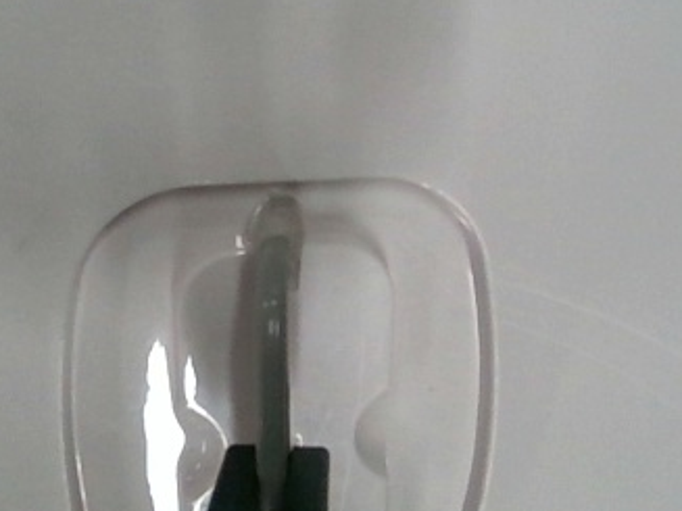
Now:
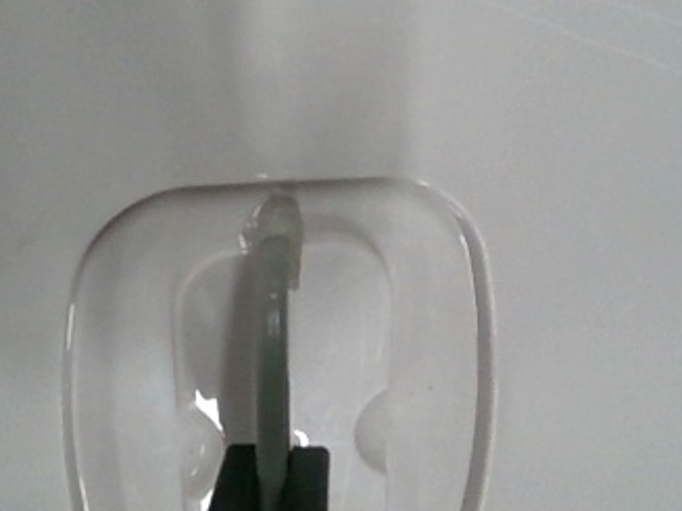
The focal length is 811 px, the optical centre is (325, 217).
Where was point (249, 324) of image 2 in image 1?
moved
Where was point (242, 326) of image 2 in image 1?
moved
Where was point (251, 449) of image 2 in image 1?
on the gripper
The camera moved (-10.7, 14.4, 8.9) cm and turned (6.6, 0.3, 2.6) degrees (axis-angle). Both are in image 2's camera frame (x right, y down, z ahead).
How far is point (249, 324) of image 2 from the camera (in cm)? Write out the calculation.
Same point in image 1: it moved, so can't triangulate
Depth by eye ≈ 18.7 cm
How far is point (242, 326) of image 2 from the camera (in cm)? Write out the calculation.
Same point in image 1: it moved, so can't triangulate
Depth by eye ≈ 18.8 cm
